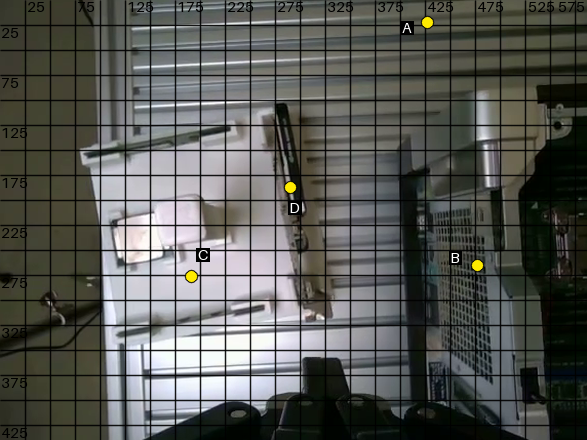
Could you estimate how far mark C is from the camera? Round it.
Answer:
39 cm
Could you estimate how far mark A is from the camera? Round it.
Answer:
40 cm
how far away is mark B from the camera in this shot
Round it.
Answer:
26 cm
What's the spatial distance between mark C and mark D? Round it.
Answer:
14 cm
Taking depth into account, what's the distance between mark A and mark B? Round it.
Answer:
27 cm
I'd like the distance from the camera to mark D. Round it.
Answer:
32 cm
